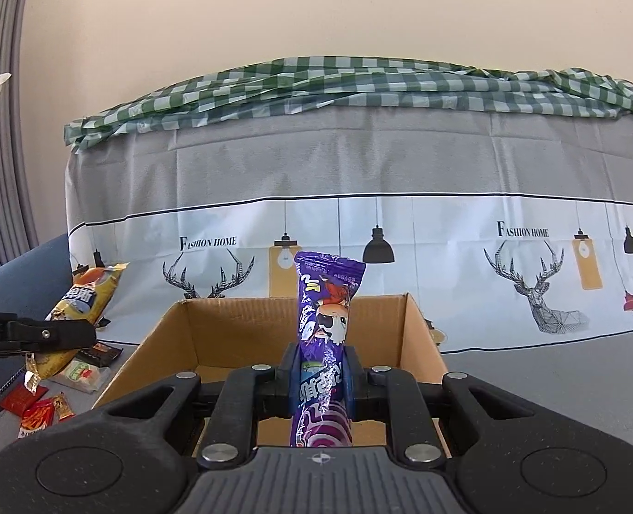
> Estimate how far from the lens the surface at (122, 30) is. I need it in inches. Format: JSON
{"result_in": 27.5}
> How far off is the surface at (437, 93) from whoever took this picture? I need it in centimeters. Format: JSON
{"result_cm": 59.3}
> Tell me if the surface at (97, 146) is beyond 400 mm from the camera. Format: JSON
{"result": true}
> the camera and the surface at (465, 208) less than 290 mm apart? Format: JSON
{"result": false}
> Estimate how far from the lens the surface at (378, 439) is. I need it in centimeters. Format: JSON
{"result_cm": 27.4}
